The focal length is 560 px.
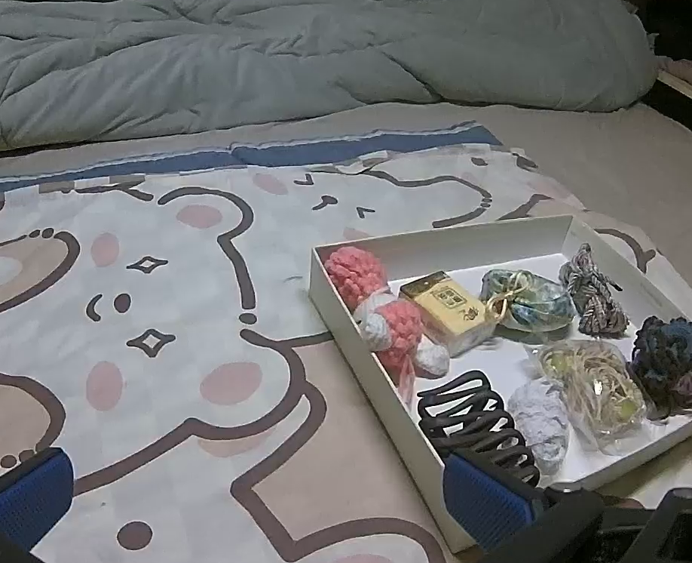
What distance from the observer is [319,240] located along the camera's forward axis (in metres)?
0.568

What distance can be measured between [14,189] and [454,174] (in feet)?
1.740

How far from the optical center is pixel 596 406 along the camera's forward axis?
0.392 meters

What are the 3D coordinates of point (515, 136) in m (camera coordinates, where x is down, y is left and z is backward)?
(-0.243, -0.289, -0.894)

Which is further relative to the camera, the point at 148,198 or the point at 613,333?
the point at 148,198

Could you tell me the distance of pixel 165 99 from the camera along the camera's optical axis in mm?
743

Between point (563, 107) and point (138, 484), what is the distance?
3.483ft

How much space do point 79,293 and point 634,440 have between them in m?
0.480

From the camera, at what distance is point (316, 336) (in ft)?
1.496

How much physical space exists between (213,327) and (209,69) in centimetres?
49.1

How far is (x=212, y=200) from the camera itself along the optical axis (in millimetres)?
584

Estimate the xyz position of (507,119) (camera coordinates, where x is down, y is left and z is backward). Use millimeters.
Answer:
(-289, -295, -956)

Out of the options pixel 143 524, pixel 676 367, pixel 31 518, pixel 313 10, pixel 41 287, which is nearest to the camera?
pixel 31 518

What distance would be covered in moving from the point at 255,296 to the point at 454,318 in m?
0.170

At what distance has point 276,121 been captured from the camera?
82.1 cm

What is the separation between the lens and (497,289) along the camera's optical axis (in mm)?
479

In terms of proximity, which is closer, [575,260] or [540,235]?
[575,260]

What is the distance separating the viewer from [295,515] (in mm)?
318

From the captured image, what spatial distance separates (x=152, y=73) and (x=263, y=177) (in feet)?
0.884

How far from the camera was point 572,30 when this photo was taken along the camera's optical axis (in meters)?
1.103

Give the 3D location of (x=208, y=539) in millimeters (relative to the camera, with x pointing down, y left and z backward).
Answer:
(150, 77, -296)

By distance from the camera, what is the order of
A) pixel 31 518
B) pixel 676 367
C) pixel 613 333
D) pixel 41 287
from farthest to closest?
1. pixel 613 333
2. pixel 41 287
3. pixel 676 367
4. pixel 31 518

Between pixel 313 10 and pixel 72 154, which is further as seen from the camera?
pixel 313 10
